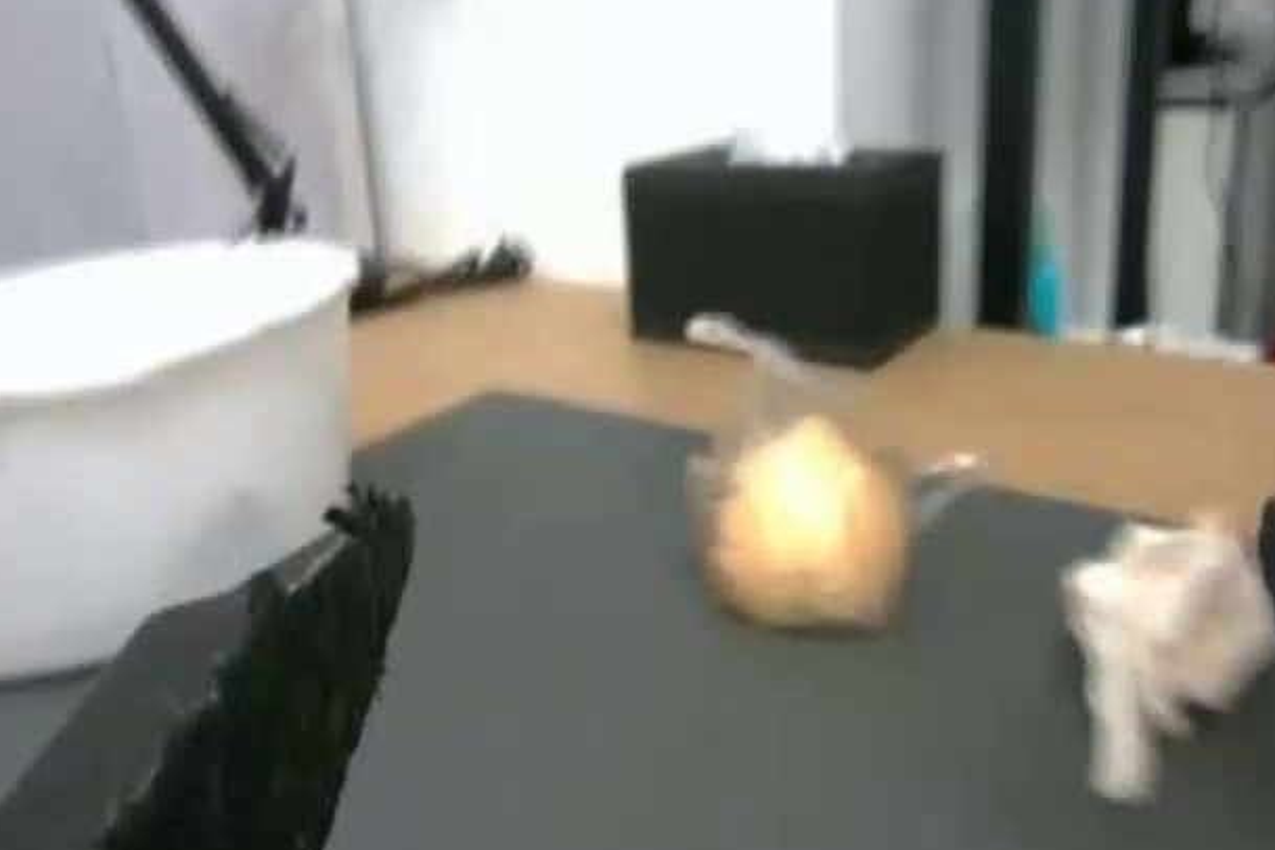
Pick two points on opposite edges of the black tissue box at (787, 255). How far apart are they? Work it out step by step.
Actual span ≈ 22.3 cm
Edge pixels: (628, 250), (938, 260)
Span in the image = √((938 − 628)² + (260 − 250)²) = 310 px
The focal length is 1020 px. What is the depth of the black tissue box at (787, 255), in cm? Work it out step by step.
Depth = focal length × actual span ÷ span in the image = 1020 × 22.3 ÷ 310 = 73.4 cm
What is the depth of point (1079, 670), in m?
0.365
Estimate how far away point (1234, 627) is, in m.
0.332
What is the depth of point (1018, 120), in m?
0.836
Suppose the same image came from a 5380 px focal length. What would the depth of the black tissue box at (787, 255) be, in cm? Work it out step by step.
Depth = focal length × actual span ÷ span in the image = 5380 × 22.3 ÷ 310 = 387.0 cm
